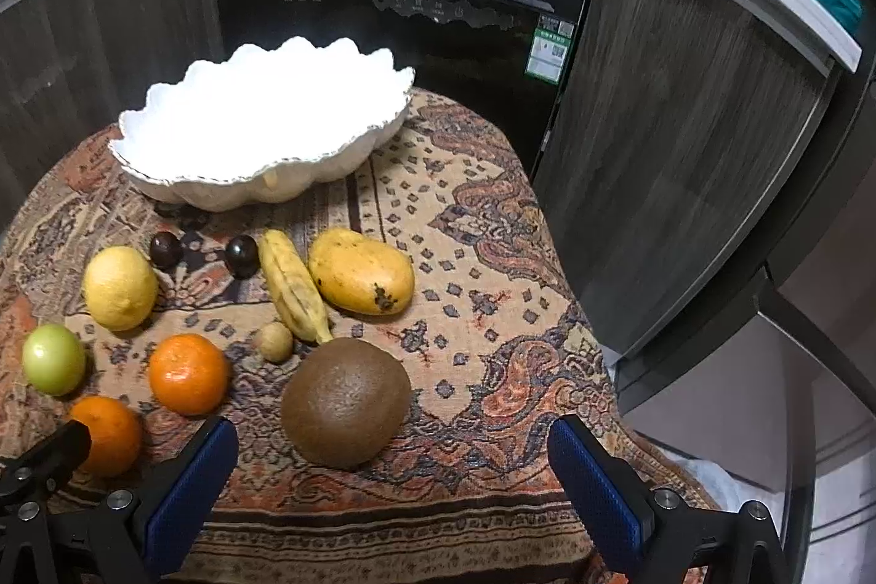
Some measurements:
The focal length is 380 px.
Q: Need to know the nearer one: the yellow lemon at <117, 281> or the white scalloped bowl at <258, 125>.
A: yellow lemon
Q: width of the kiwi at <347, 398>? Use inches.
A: 2.1
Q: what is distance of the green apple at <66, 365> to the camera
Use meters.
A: 0.174
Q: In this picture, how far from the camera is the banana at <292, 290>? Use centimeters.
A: 21.4
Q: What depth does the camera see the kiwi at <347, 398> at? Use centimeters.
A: 16.0
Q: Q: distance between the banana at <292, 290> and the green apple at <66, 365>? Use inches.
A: 6.4
